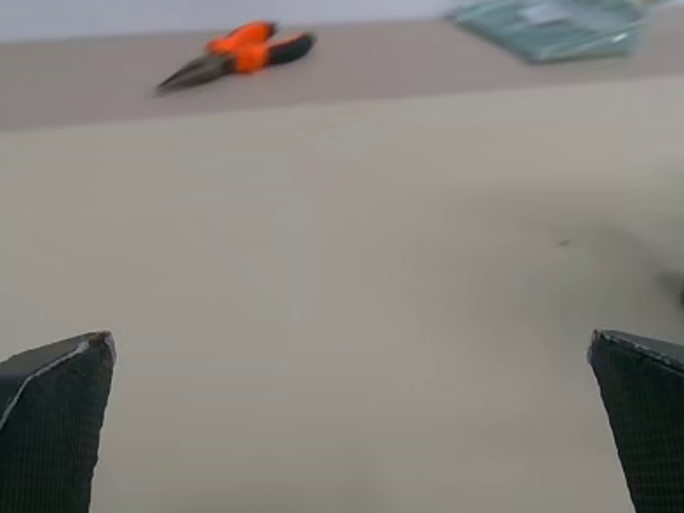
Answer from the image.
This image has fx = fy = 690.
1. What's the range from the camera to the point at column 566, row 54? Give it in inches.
~23.1 inches
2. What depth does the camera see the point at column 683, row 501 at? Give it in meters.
~0.080 meters
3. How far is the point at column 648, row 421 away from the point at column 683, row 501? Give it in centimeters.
~1.1 centimeters
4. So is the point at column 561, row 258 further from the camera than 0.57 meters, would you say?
no
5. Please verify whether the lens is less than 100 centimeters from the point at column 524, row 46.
yes
